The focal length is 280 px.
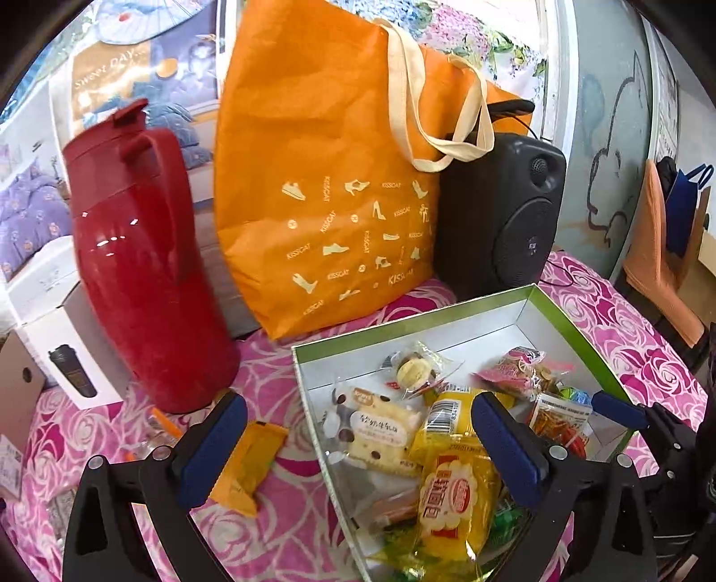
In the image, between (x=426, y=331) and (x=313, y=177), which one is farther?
(x=426, y=331)

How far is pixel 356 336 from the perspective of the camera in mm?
231

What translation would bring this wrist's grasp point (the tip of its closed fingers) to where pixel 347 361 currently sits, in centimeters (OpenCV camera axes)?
(-1.1, 0.8, 11.8)

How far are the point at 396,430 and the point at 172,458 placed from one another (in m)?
0.16

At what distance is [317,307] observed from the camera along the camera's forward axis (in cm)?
26.8

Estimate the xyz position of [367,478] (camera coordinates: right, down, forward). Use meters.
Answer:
(0.006, 0.115, 0.169)

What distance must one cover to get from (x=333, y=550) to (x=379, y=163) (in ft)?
1.11

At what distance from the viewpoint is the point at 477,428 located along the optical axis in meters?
0.10

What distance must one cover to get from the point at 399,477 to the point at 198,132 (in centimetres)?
35.5

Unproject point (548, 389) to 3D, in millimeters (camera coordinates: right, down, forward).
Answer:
(185, 73, 216)

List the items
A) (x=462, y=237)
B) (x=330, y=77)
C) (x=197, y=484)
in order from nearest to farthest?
1. (x=197, y=484)
2. (x=330, y=77)
3. (x=462, y=237)

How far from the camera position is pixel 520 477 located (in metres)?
0.06

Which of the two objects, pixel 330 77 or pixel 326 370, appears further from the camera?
pixel 326 370

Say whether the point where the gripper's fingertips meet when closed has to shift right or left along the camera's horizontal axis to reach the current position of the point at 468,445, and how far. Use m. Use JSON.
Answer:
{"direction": "right", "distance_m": 0.066}

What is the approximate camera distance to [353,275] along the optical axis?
283 mm

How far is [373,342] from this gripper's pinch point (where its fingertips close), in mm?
114

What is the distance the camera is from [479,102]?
0.20 metres

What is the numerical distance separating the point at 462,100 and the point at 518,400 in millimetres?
327

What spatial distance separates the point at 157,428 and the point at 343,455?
213mm

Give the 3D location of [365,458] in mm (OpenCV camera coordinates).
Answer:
(4, 93, 162)

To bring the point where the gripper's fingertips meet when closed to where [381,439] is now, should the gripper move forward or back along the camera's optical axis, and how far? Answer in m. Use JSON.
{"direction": "forward", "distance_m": 0.046}

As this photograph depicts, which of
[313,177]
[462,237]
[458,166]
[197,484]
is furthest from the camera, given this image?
[462,237]

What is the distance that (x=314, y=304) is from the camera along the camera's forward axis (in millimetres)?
264

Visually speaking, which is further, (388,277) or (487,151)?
(388,277)

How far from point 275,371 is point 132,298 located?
0.17 m

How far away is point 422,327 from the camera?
0.831 ft

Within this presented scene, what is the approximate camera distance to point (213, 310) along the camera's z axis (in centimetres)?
25.0
